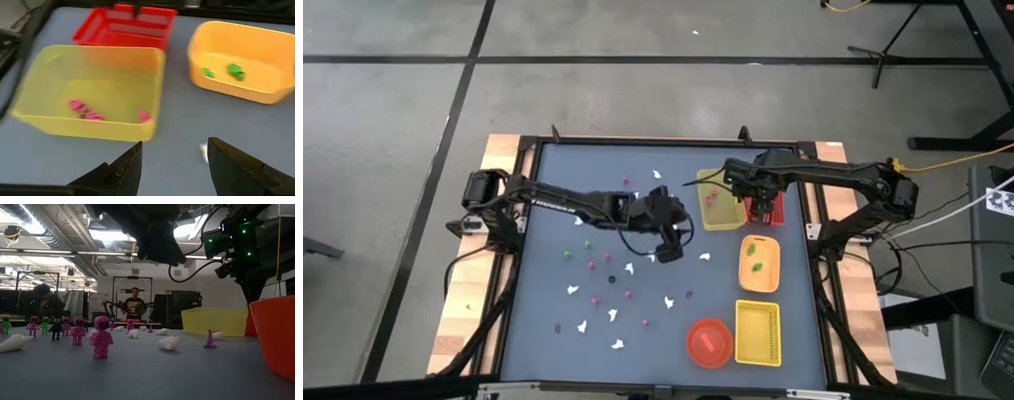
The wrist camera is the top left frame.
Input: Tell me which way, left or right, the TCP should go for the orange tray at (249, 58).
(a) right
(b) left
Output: a
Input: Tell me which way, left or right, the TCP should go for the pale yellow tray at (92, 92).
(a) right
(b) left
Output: b
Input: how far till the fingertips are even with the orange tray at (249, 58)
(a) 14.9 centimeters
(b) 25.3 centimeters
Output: b
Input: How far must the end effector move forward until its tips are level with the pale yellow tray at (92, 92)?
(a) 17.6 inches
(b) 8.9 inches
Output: b
